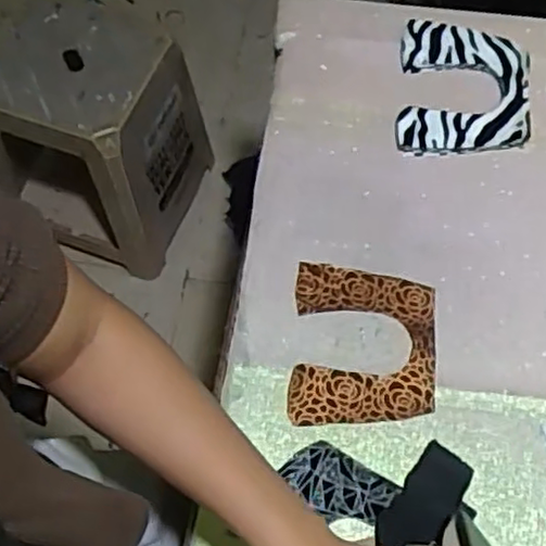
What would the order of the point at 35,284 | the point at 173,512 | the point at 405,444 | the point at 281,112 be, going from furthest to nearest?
the point at 281,112 → the point at 173,512 → the point at 405,444 → the point at 35,284

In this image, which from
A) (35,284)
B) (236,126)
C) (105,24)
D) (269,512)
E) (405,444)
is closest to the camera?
(35,284)

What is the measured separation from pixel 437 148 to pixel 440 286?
14.7cm

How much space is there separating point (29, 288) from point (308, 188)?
1.316 feet

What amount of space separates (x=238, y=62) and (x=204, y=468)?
146.8cm

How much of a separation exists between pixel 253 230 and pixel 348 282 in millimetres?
106

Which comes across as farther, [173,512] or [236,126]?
[236,126]

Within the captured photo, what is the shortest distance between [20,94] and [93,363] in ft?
2.91

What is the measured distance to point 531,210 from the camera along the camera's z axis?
2.293 feet

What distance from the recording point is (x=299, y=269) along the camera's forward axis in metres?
0.66

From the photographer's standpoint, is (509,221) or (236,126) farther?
(236,126)

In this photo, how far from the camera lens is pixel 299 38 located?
780 millimetres

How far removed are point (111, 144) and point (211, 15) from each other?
2.375 ft

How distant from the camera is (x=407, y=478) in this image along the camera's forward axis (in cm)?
57.9

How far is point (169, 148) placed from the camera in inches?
52.08

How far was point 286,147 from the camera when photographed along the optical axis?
0.74 m

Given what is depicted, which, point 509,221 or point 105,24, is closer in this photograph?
point 509,221

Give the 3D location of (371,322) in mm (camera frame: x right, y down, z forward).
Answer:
(87, 44, 646)

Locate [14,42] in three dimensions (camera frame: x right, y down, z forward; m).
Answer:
(-0.437, -0.389, 1.228)

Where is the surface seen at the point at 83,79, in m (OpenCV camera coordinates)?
(-0.315, -0.320, 1.205)

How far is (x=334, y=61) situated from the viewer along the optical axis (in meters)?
0.77

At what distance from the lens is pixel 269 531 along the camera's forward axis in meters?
0.41

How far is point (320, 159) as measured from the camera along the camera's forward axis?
2.385ft
